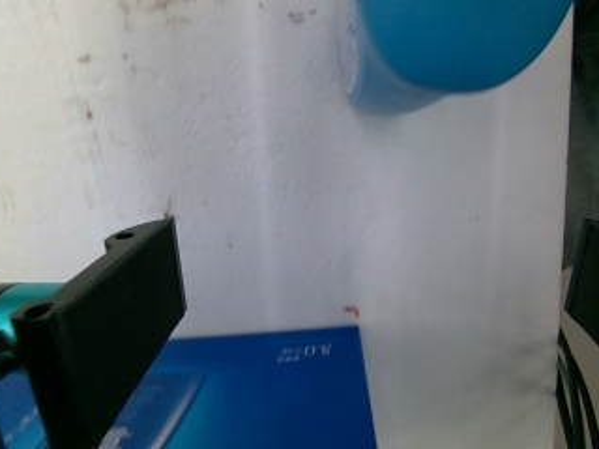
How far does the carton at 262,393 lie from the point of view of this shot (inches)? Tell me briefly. Depth: 8.6 inches.
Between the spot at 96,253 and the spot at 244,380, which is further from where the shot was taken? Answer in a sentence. The spot at 96,253 is farther.
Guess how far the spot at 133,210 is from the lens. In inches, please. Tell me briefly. Depth: 10.7 inches.
